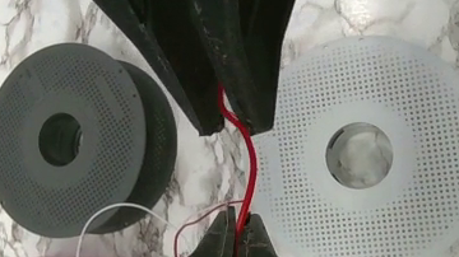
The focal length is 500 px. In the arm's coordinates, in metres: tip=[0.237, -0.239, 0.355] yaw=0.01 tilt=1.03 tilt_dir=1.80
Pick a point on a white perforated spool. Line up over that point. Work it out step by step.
White perforated spool: at (384, 228)
Going straight down, the gripper lands at: (369, 225)
Error right in the picture ~ 0.012 m
Error up in the picture ~ -0.002 m
Picture right, in the arm's axes = (cos(yaw), sin(yaw)) = (cos(0.01), sin(0.01)) = (1.000, 0.010)
Picture up, in the arm's axes = (-sin(yaw), cos(yaw)) = (-0.010, 1.000)
Move = error right * picture right + error up * picture up = 0.012 * (1.000, 0.010) + (-0.002) * (-0.010, 1.000) = (0.012, -0.002) m
New position = tip + move = (0.237, -0.239) + (0.012, -0.002) = (0.249, -0.241) m
Distance to move = sqrt(0.012**2 + (-0.002)**2) = 0.012 m
Already lined up (within 0.02 m)? 0.012 < 0.02, so yes
